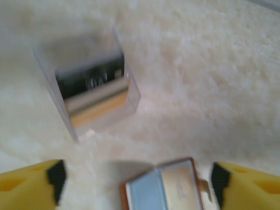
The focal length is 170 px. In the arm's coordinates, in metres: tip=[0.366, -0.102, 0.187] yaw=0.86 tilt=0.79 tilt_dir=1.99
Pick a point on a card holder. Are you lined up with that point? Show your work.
Card holder: pixel (162, 187)
Where the gripper would land if lowered vertically: (91, 156)
Offset right in the image ≈ 0.111 m
Offset up in the image ≈ -0.047 m
Image right, in the arm's axes = (cos(yaw), sin(yaw)) = (cos(0.86), sin(0.86)) = (0.652, 0.758)
Image up, in the arm's axes = (-sin(yaw), cos(yaw)) = (-0.758, 0.652)
Move = offset right * image right + offset up * image up = 0.111 * (0.652, 0.758) + (-0.047) * (-0.758, 0.652) = (0.108, 0.053) m
Target = tip + move = (0.366, -0.102) + (0.108, 0.053) = (0.474, -0.049) m
Length of the move = sqrt(0.108^2 + 0.053^2) = 0.120 m
Lined up (within 0.02 m)? 0.120 >= 0.02, so no
